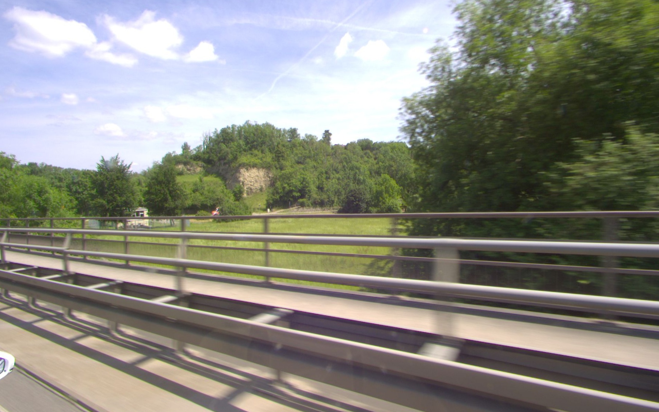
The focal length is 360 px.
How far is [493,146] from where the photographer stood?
455 inches

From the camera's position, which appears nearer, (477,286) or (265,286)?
(477,286)

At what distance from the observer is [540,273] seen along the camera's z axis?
836 centimetres

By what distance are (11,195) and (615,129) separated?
37060 mm

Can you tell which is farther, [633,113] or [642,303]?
[633,113]

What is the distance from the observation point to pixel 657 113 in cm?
796

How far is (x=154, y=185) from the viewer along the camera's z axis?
240ft

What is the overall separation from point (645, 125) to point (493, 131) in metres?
4.87

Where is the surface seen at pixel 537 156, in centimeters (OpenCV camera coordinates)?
(561, -127, 967)

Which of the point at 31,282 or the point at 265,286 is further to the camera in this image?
the point at 265,286

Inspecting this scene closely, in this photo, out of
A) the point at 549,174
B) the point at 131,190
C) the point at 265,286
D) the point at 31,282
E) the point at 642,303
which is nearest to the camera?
the point at 31,282

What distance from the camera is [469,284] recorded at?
9.71 m

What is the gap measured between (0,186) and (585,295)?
3641cm

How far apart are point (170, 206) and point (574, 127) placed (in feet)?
249

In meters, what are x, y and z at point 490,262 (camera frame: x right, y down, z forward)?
(4.52, 1.52, 9.98)

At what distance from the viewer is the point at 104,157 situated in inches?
2584

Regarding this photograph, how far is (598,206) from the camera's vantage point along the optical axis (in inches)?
305

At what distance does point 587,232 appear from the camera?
714 centimetres

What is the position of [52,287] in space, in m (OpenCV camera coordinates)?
(-3.38, 0.96, 4.38)

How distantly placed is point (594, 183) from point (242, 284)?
71.6 feet

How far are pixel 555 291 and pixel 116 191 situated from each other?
72.8 m

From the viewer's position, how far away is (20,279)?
16.5ft

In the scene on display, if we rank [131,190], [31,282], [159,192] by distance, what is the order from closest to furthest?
[31,282]
[131,190]
[159,192]
